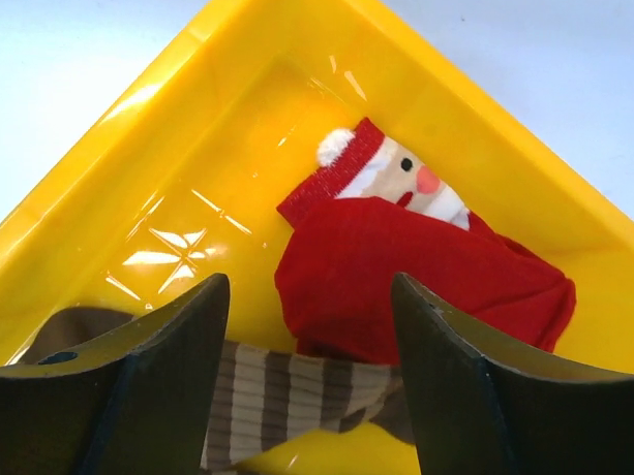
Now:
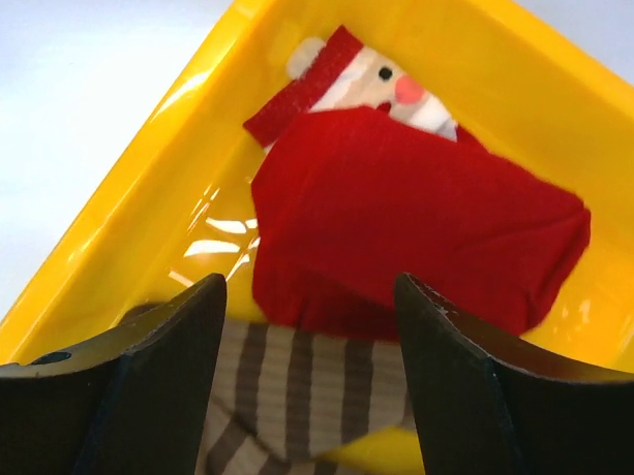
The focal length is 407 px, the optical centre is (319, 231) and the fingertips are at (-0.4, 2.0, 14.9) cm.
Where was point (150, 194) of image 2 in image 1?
[89, 198]
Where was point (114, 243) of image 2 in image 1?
[48, 242]
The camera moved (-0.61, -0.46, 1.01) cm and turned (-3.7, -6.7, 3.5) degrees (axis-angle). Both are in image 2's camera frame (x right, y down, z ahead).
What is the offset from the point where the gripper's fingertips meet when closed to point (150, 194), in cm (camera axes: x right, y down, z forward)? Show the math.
Match in image 1: (89, 198)
Lens distortion: small
With the camera's turn undone = (89, 198) rotated by (3.7, 6.7, -3.5) degrees = (145, 186)
Shift in y = 186 − 194 = -8 px, too small to triangulate
Estimated depth ≈ 14.4 cm
Right of the camera = (x − centre x) × depth ÷ focal length = (150 − 319) × 14.4 ÷ 407 = -6.0 cm
Down from the camera = (y − centre y) × depth ÷ focal length = (194 − 231) × 14.4 ÷ 407 = -1.3 cm
Offset = (right, down, depth) − fingertips = (-6.0, -1.3, 14.4) − (-0.4, 2.0, 14.9) = (-5.6, -3.3, -0.5) cm
Is that point where the fingertips would close? no
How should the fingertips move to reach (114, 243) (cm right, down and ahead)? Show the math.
Match in image 1: (48, 242)
Lens distortion: small
With the camera's turn undone = (48, 242) rotated by (3.7, 6.7, -3.5) degrees = (112, 230)
Shift in y = 230 − 243 = -13 px
Pixels from centre = 230 − 231 = -1 px
Depth = (focal length × move down − pixels from centre × move ahead) ÷ shift = (407 × (-0.46) − (-1) × 1.01) ÷ (-13) = (-187.22 − (-1.01)) ÷ (-13) = -186.21 ÷ (-13) = 14.3 cm
Right of the camera = (x − centre x) × depth ÷ focal length = (114 − 319) × 14.3 ÷ 407 = -7.2 cm
Down from the camera = (y − centre y) × depth ÷ focal length = (243 − 231) × 14.3 ÷ 407 = 0.4 cm
Offset = (right, down, depth) − fingertips = (-7.2, 0.4, 14.3) − (-0.4, 2.0, 14.9) = (-6.8, -1.6, -0.6) cm
Is that point where the fingertips would close? no
